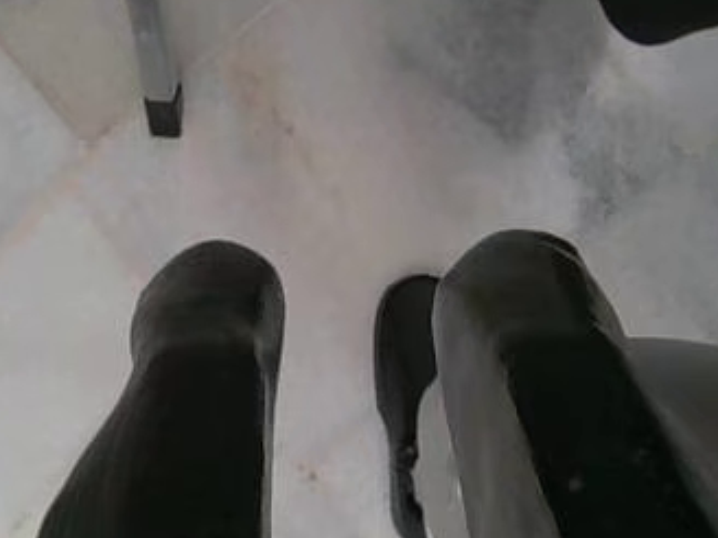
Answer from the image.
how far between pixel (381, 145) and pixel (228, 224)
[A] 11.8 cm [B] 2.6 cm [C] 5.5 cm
[A] 11.8 cm
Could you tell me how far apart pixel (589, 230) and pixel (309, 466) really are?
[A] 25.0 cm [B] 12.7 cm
[A] 25.0 cm
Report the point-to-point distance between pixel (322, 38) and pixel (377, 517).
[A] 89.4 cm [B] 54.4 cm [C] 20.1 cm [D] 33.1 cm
[D] 33.1 cm
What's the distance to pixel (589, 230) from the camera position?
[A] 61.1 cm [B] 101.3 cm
[A] 61.1 cm
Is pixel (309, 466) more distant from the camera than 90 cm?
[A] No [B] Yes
[A] No
